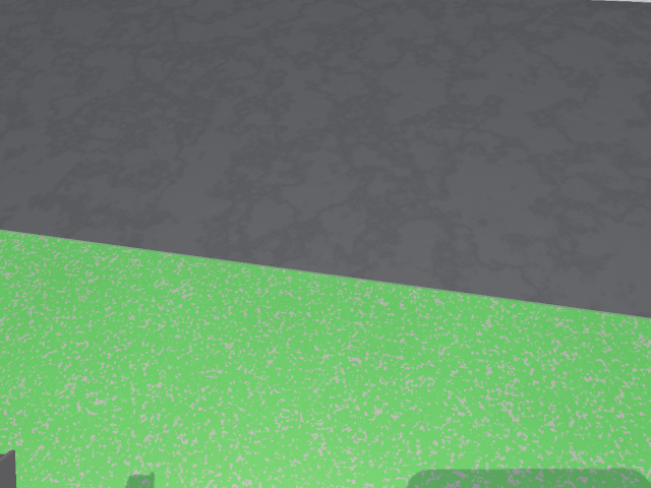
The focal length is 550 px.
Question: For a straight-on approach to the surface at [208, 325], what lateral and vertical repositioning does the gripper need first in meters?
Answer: 0.035 left and 0.007 up

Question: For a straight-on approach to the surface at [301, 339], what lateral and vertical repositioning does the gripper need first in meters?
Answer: 0.009 left and 0.005 up

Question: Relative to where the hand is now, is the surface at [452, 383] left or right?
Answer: right

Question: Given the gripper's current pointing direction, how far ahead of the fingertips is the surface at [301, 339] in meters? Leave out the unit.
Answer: 0.064

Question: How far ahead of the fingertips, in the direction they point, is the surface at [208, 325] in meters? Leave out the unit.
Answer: 0.068

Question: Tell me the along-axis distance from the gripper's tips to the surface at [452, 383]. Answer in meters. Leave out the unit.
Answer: 0.053

